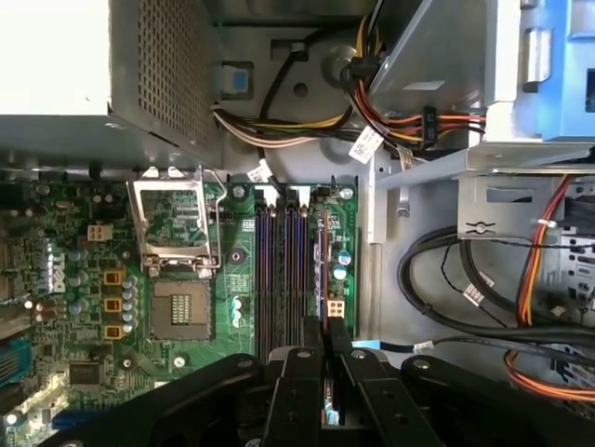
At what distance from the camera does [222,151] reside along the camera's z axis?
0.825ft

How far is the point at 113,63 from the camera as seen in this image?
10.3 cm

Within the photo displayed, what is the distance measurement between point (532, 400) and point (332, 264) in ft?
0.527

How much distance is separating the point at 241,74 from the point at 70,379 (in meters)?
0.240

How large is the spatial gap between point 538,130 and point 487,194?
0.112 metres

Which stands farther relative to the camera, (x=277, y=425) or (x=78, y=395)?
(x=78, y=395)

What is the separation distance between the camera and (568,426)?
0.252ft

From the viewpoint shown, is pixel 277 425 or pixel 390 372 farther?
pixel 390 372

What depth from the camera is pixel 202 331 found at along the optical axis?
0.812ft

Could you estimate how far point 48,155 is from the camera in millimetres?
192

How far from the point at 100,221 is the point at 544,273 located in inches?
12.24

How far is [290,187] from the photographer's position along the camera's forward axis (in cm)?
24.1

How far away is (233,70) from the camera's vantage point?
25.0cm

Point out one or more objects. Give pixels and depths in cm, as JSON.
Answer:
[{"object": "motherboard", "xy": [178, 364], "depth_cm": 24.9}, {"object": "ram", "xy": [323, 270], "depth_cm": 23.8}]

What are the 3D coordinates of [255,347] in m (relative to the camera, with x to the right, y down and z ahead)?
(-0.029, 0.080, 0.245)

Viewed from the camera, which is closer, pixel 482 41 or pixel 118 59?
pixel 118 59

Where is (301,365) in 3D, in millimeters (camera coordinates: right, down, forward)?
(1, 41, 109)

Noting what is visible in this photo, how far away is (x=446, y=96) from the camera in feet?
0.663
